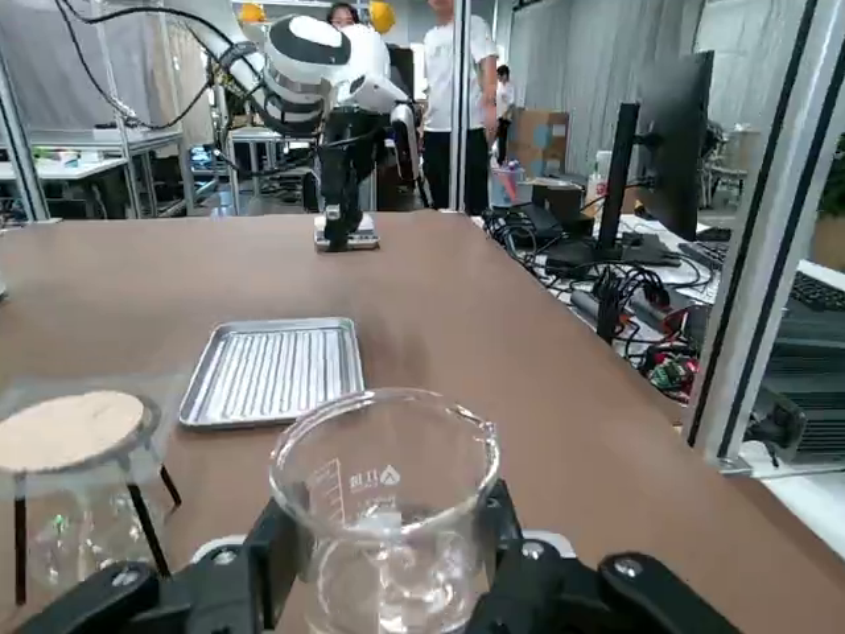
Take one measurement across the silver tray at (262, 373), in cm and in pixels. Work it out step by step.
Real size ≈ 19.8 cm
Edges: (194, 376), (361, 368)
Apparent size = √((361 − 194)² + (376 − 368)²) = 167 px
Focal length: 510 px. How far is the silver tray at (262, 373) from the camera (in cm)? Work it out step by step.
Distance = focal length × real size ÷ apparent size = 510 × 19.8 ÷ 167 = 60.5 cm
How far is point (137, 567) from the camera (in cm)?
10.2
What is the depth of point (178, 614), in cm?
8.6
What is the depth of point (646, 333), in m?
0.783
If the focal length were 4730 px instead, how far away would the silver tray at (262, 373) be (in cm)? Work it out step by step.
Distance = focal length × real size ÷ apparent size = 4730 × 19.8 ÷ 167 = 560.8 cm
